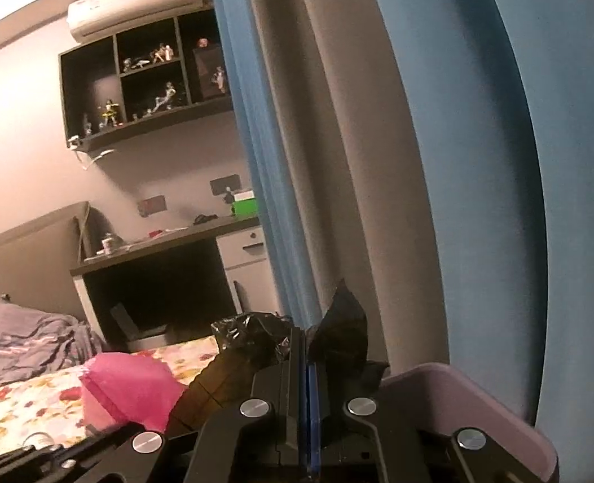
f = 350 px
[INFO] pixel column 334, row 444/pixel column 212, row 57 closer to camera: pixel column 334, row 444
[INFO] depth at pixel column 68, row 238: 5.4 feet
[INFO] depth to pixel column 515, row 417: 0.8 feet
